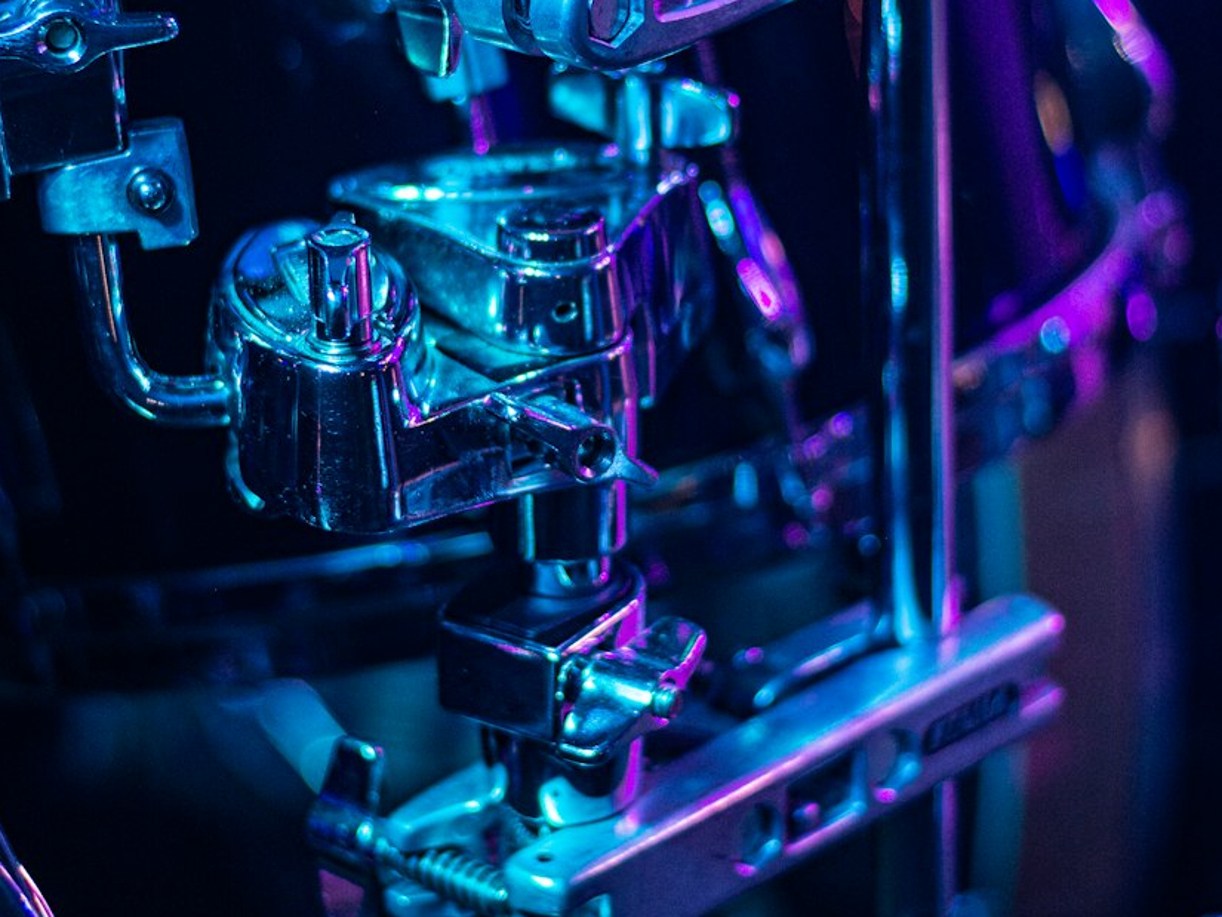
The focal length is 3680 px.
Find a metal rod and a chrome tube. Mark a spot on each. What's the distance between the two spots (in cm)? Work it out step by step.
Metal rod: pixel (908, 368), depth: about 98.3 cm
Chrome tube: pixel (125, 351), depth: about 89.1 cm
Offset in the image plane: about 19.7 cm
Depth offset = 98.3 - 89.1 = 9.2 cm
Distance = sqrt(offset in the image plane^2 + depth offset^2) = sqrt(19.7^2 + 9.2^2) = 21.7 cm
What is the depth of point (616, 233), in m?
0.895
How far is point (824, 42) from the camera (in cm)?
97.7
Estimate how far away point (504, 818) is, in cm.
93.4
